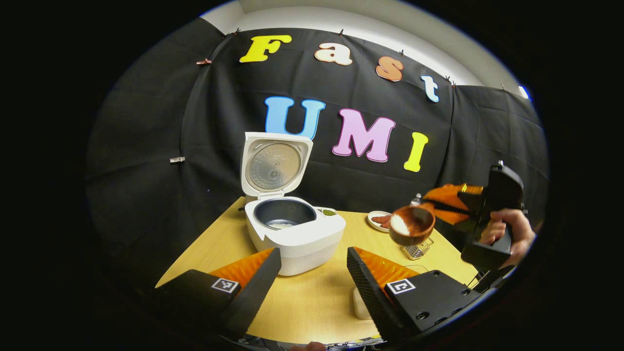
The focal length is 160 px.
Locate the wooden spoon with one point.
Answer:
(412,224)

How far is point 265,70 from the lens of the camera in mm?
682

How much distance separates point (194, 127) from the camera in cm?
69.8

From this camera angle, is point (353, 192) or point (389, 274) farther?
point (353, 192)

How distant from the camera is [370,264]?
10.6 centimetres

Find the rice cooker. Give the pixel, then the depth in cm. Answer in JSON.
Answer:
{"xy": [292, 229], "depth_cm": 35.2}

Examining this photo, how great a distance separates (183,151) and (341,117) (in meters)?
0.973

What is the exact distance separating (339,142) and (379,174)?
0.336 m

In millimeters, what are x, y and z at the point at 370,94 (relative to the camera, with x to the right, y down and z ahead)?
(346, -566, 753)

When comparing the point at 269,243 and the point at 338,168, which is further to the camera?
the point at 338,168

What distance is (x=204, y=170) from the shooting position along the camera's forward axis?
0.791m

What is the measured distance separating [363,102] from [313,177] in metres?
0.582

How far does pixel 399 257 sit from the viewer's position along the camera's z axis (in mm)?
475

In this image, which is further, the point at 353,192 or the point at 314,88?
the point at 353,192

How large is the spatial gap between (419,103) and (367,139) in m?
0.538

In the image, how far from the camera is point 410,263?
0.430m

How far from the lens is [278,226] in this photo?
55.6cm

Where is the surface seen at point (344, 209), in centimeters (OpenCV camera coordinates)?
(20.9, 22.2, 95.4)

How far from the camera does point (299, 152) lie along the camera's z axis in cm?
54.6
